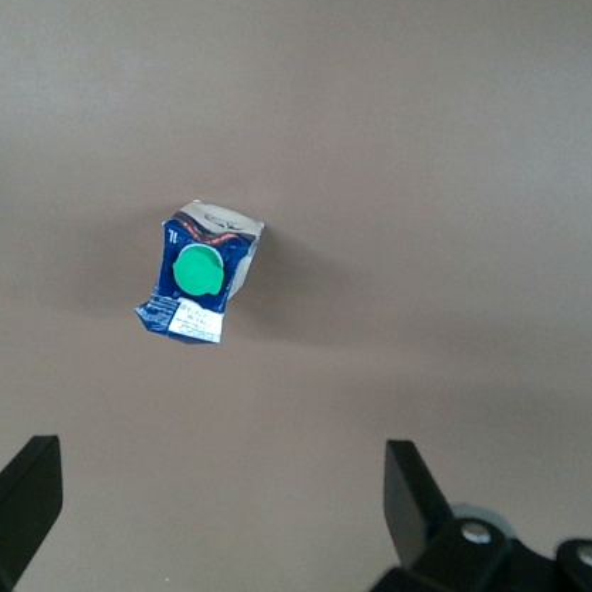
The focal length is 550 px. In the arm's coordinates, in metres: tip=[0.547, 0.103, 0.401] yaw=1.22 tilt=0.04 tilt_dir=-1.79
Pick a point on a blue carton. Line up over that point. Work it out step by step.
Blue carton: at (209, 240)
Spot straight below the gripper: (264, 264)
Gap right in the picture ≈ -0.033 m
Gap up in the picture ≈ 0.042 m
Picture right, in the arm's axes = (cos(yaw), sin(yaw)) = (cos(1.22), sin(1.22)) = (0.344, 0.939)
Picture up, in the arm's axes = (-sin(yaw), cos(yaw)) = (-0.939, 0.344)
Move = gap right × picture right + gap up × picture up = -0.033 × (0.344, 0.939) + 0.042 × (-0.939, 0.344) = (-0.051, -0.017) m
Goal = tip + move = (0.547, 0.103) + (-0.051, -0.017) = (0.496, 0.086) m
Distance to move = √((-0.051)² + (-0.017)²) = 0.054 m
Lined up before the move (within 0.02 m)? 0.054 ≥ 0.02, so no
